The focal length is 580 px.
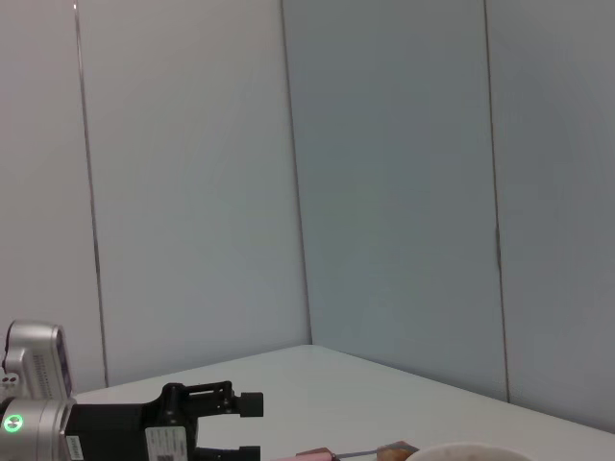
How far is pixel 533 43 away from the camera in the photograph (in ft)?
1.963

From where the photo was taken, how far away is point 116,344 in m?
0.852

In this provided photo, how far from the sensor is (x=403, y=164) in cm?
77.1

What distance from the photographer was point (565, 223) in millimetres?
587

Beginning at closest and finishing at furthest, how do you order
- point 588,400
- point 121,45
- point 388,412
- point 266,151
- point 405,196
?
point 588,400
point 388,412
point 405,196
point 121,45
point 266,151

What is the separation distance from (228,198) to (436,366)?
1.362 feet

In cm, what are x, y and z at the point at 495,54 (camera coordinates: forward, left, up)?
(63.8, -19.7, 19.3)

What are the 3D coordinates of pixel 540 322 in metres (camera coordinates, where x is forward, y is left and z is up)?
(0.622, -0.240, -0.096)

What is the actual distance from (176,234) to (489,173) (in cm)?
47.8

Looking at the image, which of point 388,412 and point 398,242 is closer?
point 388,412

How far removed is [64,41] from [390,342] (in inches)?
24.43

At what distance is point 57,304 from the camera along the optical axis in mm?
815

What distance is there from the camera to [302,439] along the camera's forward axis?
594 mm

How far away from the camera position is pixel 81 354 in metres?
0.829

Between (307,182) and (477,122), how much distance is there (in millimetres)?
355

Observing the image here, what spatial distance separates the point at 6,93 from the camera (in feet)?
2.567

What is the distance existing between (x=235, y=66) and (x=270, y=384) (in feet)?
1.644

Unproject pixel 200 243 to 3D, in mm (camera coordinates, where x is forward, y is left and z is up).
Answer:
(913, 179, -18)

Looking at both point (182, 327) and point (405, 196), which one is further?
point (182, 327)

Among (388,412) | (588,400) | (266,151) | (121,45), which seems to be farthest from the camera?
(266,151)

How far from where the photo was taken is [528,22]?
602 millimetres

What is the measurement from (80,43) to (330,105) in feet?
1.201
